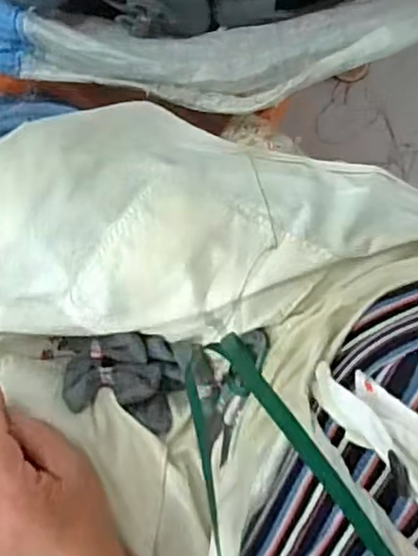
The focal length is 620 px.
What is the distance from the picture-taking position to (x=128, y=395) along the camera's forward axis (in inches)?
19.14

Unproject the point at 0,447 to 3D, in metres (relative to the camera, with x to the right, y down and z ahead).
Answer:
(-0.129, 0.100, 0.415)

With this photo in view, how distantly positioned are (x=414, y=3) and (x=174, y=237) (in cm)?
37.0

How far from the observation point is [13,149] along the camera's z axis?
405 millimetres

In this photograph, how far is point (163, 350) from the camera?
0.482 meters

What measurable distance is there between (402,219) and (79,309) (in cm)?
24.3

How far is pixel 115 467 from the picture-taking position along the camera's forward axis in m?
0.479

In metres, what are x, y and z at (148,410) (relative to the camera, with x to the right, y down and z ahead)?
(-0.046, 0.093, 0.500)

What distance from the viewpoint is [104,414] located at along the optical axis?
1.614ft

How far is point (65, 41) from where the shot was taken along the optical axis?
1.920 feet

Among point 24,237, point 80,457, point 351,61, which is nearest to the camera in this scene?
point 24,237

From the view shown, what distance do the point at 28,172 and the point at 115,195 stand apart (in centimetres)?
6.0

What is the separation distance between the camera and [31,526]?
0.417 meters

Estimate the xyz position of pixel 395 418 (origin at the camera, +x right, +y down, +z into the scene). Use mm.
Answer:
(73, 52, 266)

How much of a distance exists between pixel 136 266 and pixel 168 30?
0.311 m

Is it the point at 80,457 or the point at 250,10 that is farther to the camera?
the point at 250,10

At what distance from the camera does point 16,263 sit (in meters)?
0.426

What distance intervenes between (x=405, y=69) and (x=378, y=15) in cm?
31.5

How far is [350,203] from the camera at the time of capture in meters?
0.451

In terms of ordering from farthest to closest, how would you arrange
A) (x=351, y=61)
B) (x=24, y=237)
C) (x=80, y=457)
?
1. (x=351, y=61)
2. (x=80, y=457)
3. (x=24, y=237)

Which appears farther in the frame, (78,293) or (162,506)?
(162,506)

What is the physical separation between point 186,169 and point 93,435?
0.659 ft

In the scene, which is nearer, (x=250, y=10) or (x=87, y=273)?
(x=87, y=273)
